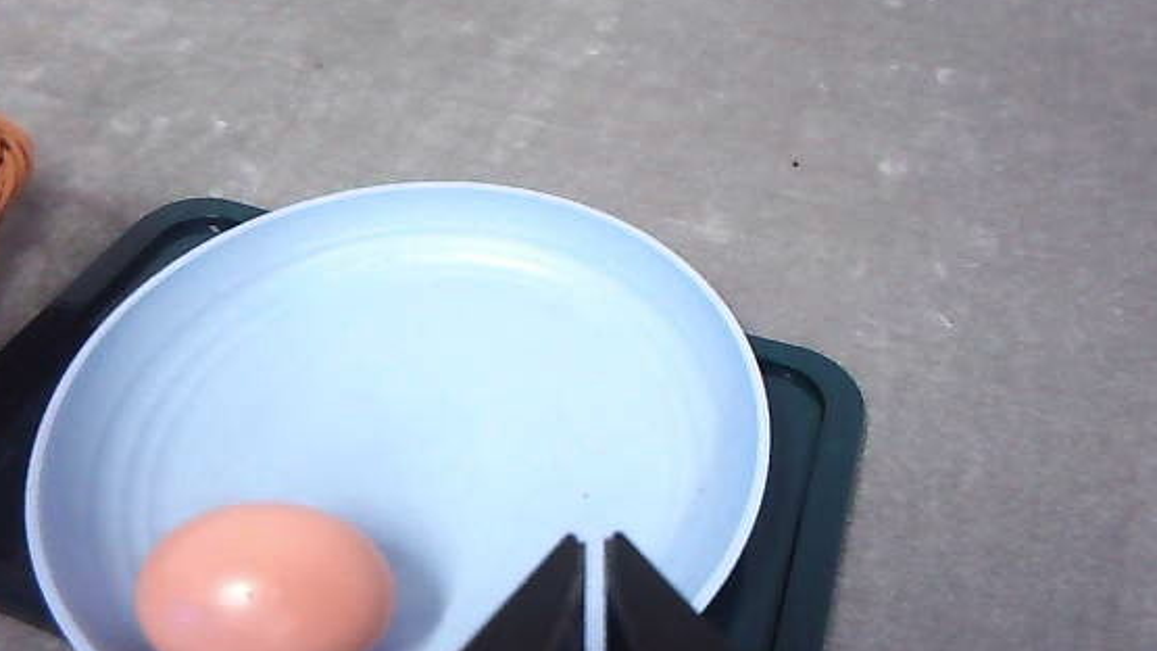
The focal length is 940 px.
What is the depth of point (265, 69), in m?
0.435
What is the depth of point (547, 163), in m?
0.393
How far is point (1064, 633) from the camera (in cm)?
25.6
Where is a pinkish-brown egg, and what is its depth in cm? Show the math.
Position in the image: (265, 597)
Endpoints: (136, 598), (392, 598)
Size in pixels = 392 - 136 = 256 px
True size ~ 5.8 cm
Distance from the camera = focal length * true size / size in pixels = 940 * 5.8 / 256 = 21.3 cm
